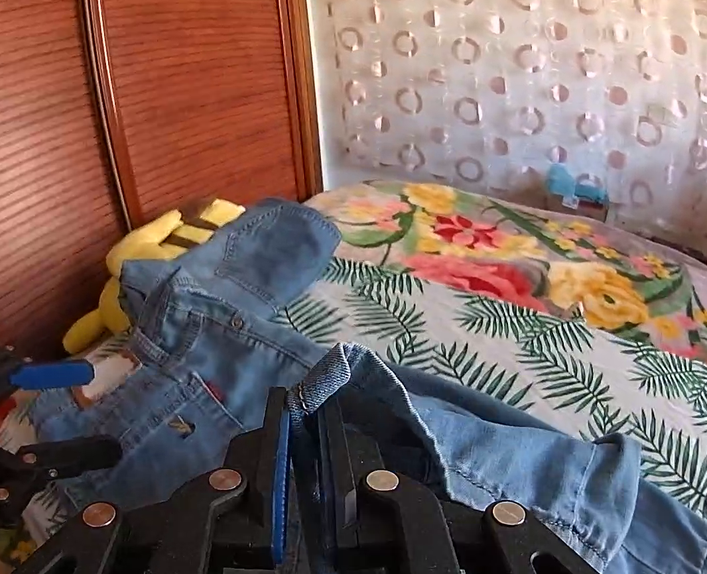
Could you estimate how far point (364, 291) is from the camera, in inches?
Roughly 18.4 inches.
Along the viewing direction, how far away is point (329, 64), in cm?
Around 216.2 centimetres.
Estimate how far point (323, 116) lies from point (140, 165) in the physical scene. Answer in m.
Best guess: 1.692 metres.
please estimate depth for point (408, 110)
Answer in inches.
Maybe 82.4 inches.
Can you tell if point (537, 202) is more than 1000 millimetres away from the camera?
yes
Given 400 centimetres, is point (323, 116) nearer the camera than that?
yes
